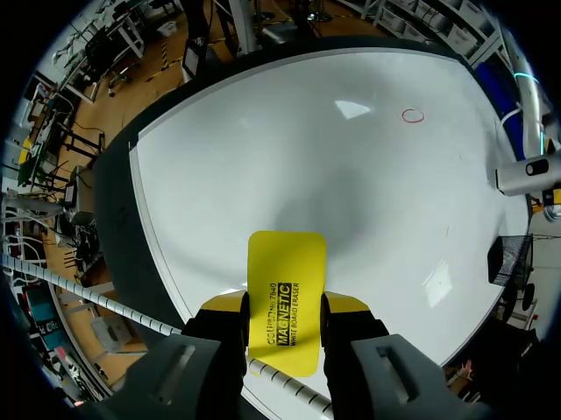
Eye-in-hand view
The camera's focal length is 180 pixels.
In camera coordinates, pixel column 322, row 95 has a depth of 0.190 meters.
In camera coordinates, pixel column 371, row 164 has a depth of 0.181 meters.
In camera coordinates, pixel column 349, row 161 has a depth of 0.182 meters.
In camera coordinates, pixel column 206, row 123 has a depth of 0.189 meters.
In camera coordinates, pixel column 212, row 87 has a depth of 0.195 meters.
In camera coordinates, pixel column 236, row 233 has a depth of 0.178 meters.
